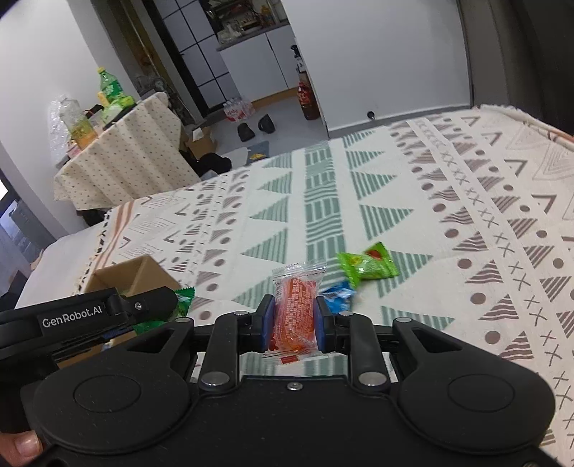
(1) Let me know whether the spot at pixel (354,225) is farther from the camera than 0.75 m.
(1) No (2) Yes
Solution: 1
